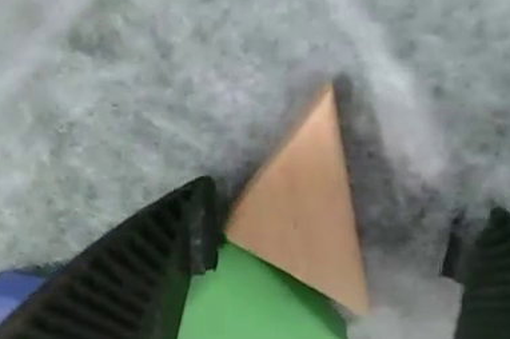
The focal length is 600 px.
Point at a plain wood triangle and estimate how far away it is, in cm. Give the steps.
Pixel: (294, 207)
Edge pixels: (229, 218), (351, 198)
Size in pixels = √((351 - 229)² + (218 - 198)²) = 124 px
Physical size ≈ 2.4 cm
Distance from the camera = focal length · physical size / size in pixels = 600 · 2.4 / 124 = 11.6 cm
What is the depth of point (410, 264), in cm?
12.7
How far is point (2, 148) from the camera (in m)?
0.122
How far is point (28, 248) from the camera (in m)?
0.134
